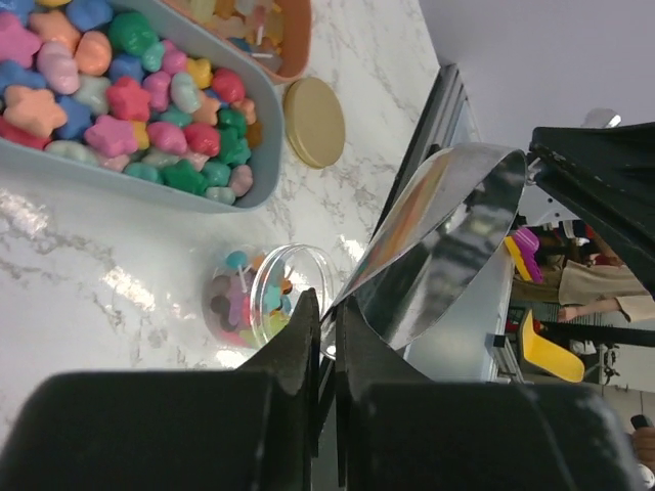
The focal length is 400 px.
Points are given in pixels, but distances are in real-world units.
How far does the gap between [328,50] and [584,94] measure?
1.735 ft

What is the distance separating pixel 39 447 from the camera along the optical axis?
0.099 ft

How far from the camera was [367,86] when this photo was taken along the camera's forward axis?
474mm

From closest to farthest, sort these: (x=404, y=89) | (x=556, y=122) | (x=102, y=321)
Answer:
(x=102, y=321)
(x=404, y=89)
(x=556, y=122)

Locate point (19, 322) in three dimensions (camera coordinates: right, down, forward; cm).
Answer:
(-15.6, 3.8, 19.7)

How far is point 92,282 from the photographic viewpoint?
225mm

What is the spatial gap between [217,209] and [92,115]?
84 millimetres

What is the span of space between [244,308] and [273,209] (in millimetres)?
105

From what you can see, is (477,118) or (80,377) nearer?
(80,377)

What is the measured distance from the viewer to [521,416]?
0.103 feet

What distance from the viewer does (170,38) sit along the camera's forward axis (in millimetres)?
241

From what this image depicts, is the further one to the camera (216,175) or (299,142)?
(299,142)

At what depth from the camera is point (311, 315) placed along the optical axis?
0.366ft

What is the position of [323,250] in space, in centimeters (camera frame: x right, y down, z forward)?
(-0.9, 0.3, 40.2)

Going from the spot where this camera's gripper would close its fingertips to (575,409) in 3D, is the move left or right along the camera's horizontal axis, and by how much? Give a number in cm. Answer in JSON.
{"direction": "right", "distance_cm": 2.1}

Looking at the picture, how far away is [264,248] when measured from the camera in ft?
1.097

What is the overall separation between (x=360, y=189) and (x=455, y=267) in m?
0.289

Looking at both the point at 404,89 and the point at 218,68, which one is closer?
the point at 218,68

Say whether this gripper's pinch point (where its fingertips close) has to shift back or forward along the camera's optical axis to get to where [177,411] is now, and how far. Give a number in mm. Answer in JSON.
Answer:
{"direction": "back", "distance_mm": 117}

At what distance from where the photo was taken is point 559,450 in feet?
0.097

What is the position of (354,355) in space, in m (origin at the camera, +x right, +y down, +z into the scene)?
(0.004, 0.023, 0.084)

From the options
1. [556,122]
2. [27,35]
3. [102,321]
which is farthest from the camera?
[556,122]

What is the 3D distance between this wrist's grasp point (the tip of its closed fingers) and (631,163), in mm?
133

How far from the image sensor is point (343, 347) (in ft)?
0.293

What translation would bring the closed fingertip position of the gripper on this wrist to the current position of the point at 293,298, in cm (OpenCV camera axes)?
(-3.4, 2.7, 21.3)

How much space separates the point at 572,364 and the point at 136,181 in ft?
11.977

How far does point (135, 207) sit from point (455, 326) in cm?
59.3
